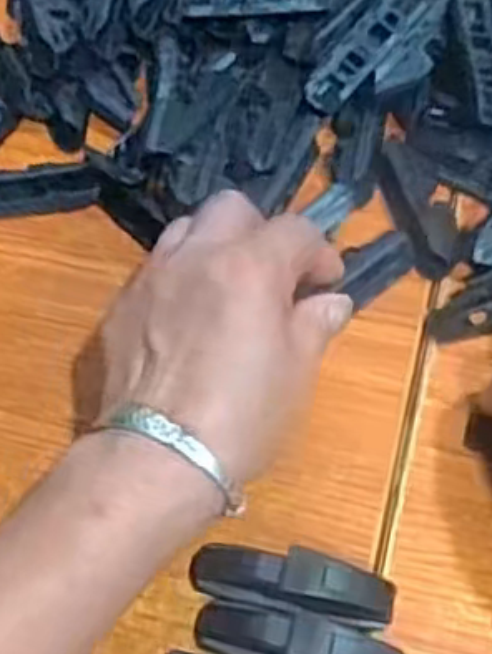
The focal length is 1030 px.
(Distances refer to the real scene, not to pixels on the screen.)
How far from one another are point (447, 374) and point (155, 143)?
16.5cm

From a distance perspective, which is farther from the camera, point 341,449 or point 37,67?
point 37,67

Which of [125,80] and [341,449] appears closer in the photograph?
[341,449]

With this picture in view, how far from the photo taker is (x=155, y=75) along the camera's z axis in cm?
51.8

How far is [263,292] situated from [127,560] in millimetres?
107

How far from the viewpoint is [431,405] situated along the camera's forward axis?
1.455 feet

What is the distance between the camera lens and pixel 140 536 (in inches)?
13.09

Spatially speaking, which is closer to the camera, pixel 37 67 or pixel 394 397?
pixel 394 397

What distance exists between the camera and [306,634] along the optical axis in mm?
367

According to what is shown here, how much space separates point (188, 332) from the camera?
1.200 feet

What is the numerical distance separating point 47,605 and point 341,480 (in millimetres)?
155

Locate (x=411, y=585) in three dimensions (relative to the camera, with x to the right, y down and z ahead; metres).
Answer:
(0.064, 0.100, 0.401)

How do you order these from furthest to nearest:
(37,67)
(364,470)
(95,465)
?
(37,67) > (364,470) > (95,465)

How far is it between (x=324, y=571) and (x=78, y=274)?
19.0cm

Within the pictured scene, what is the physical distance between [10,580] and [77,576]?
0.072 feet

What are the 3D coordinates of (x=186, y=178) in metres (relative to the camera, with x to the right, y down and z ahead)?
(-0.027, -0.066, 0.463)

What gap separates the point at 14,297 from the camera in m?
0.474

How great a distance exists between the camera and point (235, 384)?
1.185 ft

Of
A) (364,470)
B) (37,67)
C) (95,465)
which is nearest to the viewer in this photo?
(95,465)

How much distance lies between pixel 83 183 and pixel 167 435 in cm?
18.8

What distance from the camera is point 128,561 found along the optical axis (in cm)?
33.0

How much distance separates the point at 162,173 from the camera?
468 millimetres

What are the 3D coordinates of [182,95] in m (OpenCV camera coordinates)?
(-0.031, -0.110, 0.494)
